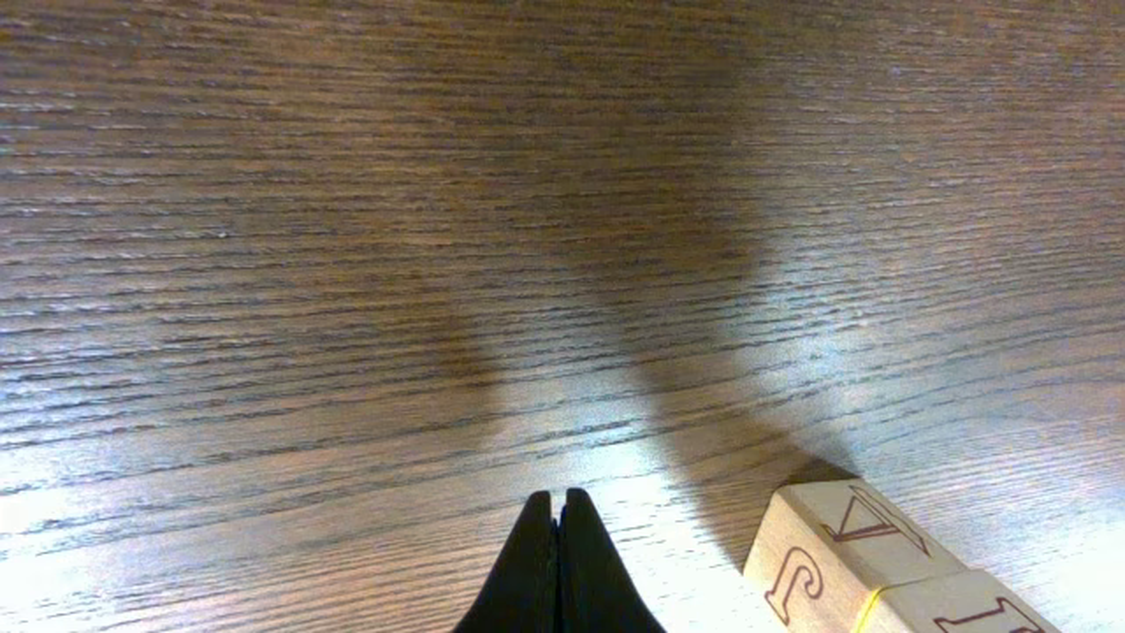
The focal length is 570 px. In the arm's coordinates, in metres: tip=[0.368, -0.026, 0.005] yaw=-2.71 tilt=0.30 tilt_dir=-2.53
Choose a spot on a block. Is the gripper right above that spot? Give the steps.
Block: at (841, 547)
Going straight down, the gripper lands at: (535, 460)
Gap right in the image ≈ 0.062 m
Gap up in the image ≈ -0.022 m
Image right, in the arm's axes = (cos(yaw), sin(yaw)) = (cos(-2.71), sin(-2.71)) = (-0.908, -0.418)
Image up, in the arm's axes = (-sin(yaw), cos(yaw)) = (0.418, -0.908)
Move = gap right × image right + gap up × image up = 0.062 × (-0.908, -0.418) + (-0.022) × (0.418, -0.908) = (-0.065, -0.006) m
Target = tip + move = (0.368, -0.026) + (-0.065, -0.006) = (0.303, -0.032) m
Length of the move = √((-0.065)² + (-0.006)²) = 0.065 m
Lined up (within 0.02 m)? 0.065 ≥ 0.02, so no
